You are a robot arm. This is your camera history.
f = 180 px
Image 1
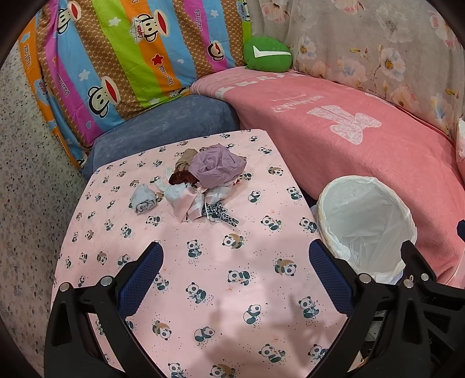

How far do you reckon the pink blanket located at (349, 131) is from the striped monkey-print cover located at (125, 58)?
around 103.3 cm
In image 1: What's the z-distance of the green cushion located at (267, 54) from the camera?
around 95.3 cm
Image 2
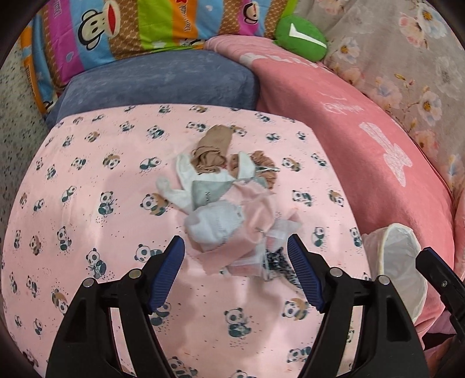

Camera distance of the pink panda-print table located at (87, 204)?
around 18.4 cm
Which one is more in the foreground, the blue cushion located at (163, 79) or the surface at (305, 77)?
the blue cushion located at (163, 79)
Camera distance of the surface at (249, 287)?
around 17.8 cm
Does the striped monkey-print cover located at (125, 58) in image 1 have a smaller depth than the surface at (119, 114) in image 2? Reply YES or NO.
NO
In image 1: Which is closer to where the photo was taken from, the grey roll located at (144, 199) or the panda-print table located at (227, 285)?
the panda-print table
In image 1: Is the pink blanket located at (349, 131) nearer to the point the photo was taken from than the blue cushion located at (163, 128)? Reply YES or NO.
YES
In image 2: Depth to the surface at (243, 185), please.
around 21.7 cm
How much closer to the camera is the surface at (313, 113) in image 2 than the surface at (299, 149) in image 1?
10.4 cm
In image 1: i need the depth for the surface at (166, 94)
around 90.7 cm
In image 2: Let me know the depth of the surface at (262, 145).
around 30.8 cm
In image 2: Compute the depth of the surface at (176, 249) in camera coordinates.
around 10.1 cm
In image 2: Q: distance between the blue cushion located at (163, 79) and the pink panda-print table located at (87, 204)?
around 42.8 cm
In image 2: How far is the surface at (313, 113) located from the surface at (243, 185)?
around 35.8 cm
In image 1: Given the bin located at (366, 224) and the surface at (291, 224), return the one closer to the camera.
the surface at (291, 224)
